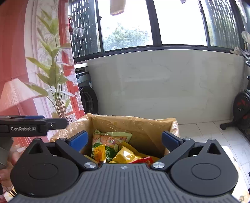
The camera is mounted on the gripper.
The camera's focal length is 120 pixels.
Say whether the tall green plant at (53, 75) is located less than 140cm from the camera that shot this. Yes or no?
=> Yes.
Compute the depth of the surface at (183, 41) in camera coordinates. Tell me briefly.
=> 121.6cm.
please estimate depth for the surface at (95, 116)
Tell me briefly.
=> 40.4cm, roughly.
